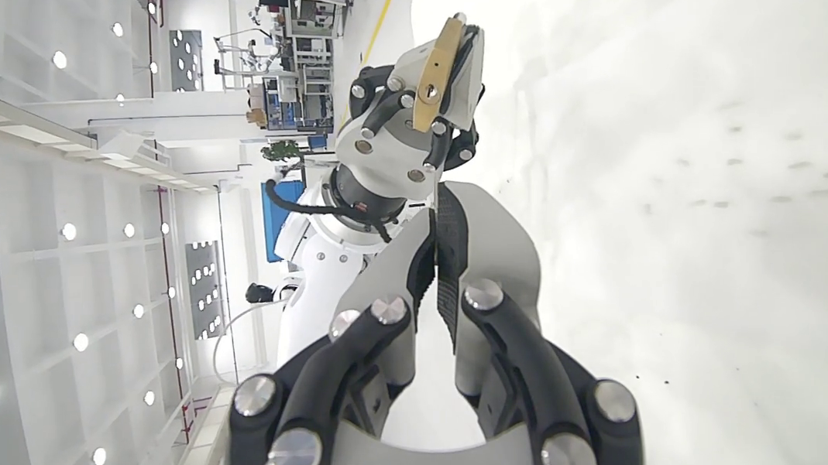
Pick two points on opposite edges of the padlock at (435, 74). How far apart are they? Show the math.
Actual size ≈ 5.8 cm
Opposite edges: (418, 131), (454, 16)
Apparent size = √((454 - 418)² + (131 - 16)²) = 121 px
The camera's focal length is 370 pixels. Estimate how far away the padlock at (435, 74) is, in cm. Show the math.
Depth = focal length · actual size / apparent size = 370 · 5.8 / 121 = 17.7 cm
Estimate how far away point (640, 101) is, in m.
0.24
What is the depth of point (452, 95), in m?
0.20
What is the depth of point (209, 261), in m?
5.69
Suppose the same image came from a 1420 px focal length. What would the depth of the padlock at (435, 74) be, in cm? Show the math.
Depth = focal length · actual size / apparent size = 1420 · 5.8 / 121 = 68.1 cm
